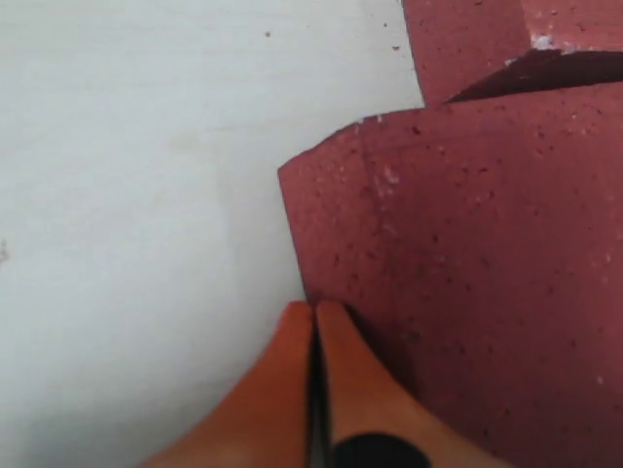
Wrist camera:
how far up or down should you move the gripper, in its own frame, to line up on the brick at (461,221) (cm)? Up by 3.3 centimetres
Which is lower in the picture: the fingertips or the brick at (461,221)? The fingertips
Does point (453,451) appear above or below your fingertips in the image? Below
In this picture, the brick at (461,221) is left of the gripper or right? Right
